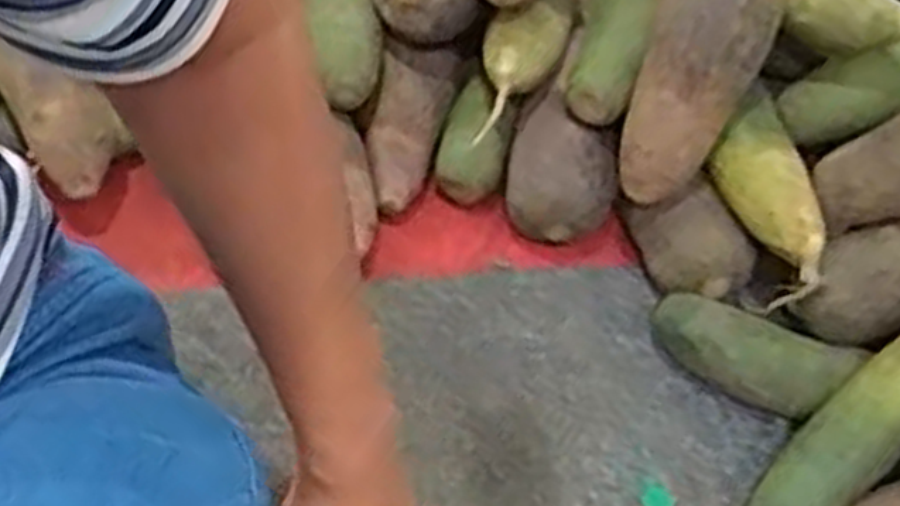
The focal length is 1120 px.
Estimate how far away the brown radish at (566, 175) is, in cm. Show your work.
Opposite edges: (552, 86), (551, 246)
Actual span ≈ 11.7 cm
Apparent span = √((552 − 551)² + (246 − 86)²) = 160 px
Depth = focal length × actual span ÷ apparent span = 1120 × 11.7 ÷ 160 = 81.9 cm
